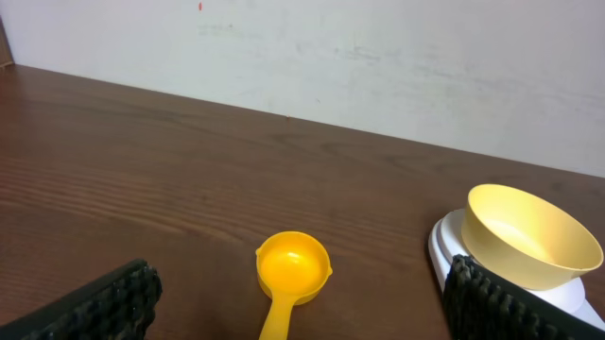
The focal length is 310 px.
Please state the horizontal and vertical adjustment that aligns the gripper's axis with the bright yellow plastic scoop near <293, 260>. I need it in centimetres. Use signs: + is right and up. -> (-0.9, -13.5)
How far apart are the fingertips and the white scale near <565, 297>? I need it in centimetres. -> 32.2
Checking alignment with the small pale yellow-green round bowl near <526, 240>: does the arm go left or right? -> right
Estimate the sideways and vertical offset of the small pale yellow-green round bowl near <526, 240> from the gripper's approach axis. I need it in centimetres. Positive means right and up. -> (24.8, -14.7)
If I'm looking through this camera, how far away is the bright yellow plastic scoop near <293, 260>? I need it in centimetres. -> 29.5
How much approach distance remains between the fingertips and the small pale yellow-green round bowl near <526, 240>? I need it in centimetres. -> 19.9
